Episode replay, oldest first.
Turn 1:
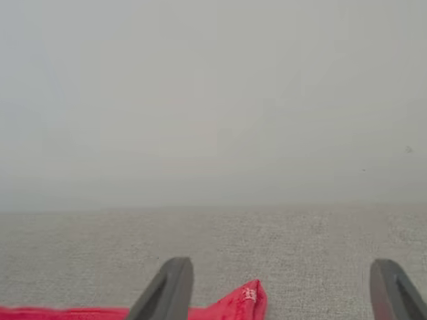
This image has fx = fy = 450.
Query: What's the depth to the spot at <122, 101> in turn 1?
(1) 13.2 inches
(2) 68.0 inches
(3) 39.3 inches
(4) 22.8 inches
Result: (4) 22.8 inches
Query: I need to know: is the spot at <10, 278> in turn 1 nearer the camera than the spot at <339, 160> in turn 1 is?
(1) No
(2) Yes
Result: (2) Yes
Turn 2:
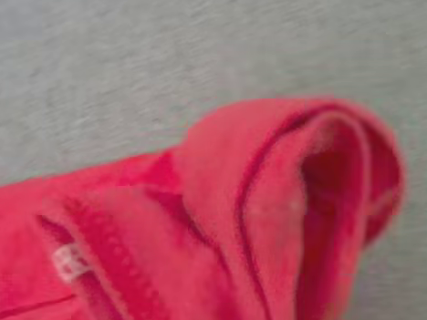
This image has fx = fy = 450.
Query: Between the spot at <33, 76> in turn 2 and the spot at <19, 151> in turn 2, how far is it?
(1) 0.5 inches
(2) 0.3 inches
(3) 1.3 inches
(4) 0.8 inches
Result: (3) 1.3 inches
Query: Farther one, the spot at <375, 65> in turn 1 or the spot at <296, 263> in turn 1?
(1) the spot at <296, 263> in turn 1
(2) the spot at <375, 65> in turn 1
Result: (2) the spot at <375, 65> in turn 1
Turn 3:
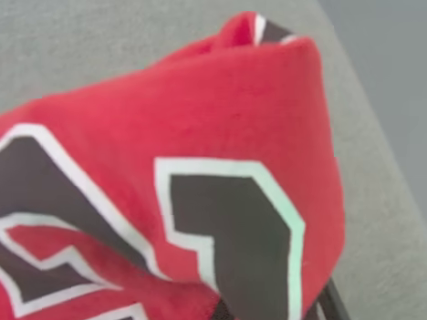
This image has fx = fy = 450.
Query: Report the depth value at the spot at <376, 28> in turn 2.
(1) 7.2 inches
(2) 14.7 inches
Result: (1) 7.2 inches
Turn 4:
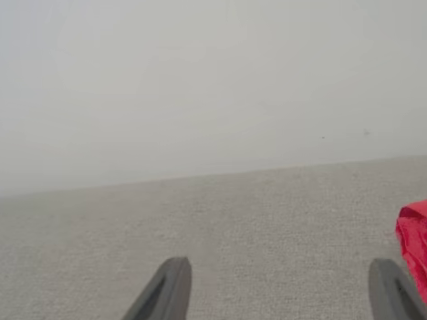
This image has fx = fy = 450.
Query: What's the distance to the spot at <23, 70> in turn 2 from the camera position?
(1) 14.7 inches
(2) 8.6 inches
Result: (2) 8.6 inches
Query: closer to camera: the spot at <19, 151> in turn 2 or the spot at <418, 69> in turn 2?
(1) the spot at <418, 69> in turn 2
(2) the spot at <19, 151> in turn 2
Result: (1) the spot at <418, 69> in turn 2
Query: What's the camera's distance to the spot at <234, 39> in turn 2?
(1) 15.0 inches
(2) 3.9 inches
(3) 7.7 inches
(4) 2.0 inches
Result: (3) 7.7 inches
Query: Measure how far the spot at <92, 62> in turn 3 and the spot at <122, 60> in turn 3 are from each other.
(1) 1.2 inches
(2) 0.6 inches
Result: (2) 0.6 inches
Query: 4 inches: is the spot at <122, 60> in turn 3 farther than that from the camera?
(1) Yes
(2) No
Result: (1) Yes
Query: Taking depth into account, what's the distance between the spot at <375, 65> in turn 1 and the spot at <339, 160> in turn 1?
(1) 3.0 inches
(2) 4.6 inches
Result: (2) 4.6 inches
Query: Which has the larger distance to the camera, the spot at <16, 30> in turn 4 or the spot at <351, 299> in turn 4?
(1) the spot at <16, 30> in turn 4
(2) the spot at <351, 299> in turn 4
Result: (1) the spot at <16, 30> in turn 4
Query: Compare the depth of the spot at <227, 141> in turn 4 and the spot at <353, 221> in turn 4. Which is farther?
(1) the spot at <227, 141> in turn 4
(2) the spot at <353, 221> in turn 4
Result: (1) the spot at <227, 141> in turn 4
